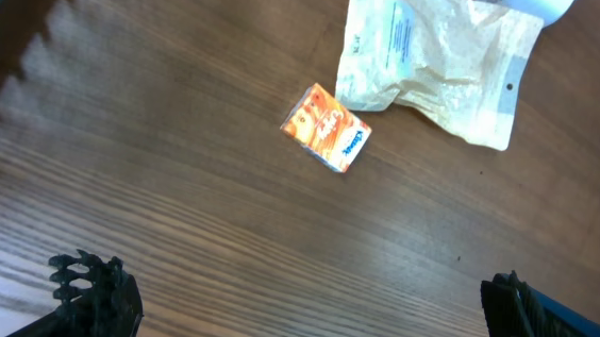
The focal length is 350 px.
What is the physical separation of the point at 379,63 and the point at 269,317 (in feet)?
0.905

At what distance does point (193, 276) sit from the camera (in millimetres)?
323

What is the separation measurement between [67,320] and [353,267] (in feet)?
1.073

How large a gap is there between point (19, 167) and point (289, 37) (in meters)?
0.253

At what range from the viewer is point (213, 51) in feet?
1.045

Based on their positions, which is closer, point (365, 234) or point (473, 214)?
point (365, 234)

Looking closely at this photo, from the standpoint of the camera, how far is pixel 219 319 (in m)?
0.332

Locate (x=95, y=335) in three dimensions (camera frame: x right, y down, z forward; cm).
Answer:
(-4.6, 3.8, 7.9)

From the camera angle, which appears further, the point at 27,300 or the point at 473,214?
the point at 473,214

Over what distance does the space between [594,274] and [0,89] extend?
2.426 feet

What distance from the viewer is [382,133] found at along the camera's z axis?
373 mm

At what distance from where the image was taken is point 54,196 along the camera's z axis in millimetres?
288

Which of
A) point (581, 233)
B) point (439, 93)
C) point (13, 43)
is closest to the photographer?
point (13, 43)

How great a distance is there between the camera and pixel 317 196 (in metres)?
0.355

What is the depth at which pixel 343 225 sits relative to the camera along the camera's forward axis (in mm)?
365

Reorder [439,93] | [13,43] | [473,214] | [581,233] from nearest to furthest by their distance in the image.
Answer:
[13,43] → [439,93] → [473,214] → [581,233]

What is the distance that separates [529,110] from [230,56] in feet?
1.253

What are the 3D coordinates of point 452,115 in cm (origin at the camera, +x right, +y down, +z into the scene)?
(17.0, -5.9, 37.6)

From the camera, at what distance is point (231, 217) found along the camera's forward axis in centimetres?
33.1

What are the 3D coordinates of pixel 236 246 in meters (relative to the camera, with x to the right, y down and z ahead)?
(-0.060, 0.074, 0.333)

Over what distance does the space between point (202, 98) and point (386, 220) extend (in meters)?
0.230

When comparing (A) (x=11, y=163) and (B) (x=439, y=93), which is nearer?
(A) (x=11, y=163)

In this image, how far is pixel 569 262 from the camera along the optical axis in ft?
1.555
